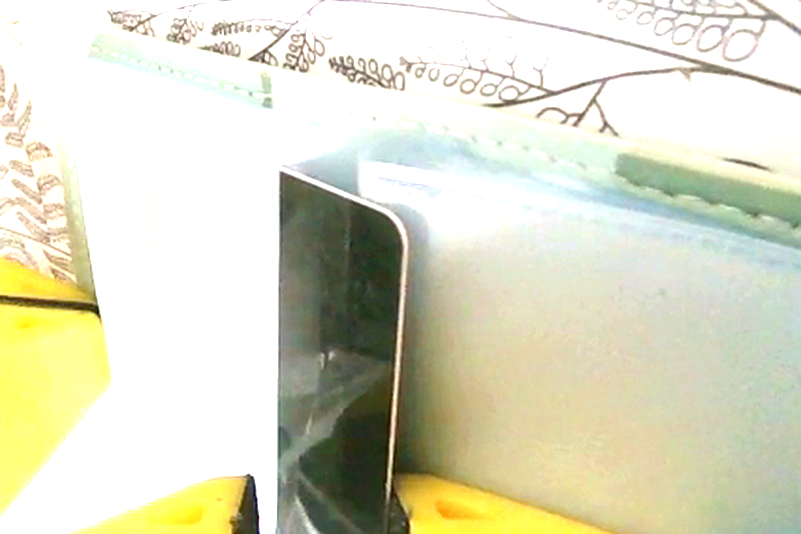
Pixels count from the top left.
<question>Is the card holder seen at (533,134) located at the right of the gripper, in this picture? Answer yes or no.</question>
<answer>yes</answer>
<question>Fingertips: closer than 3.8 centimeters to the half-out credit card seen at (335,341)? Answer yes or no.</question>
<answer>yes</answer>
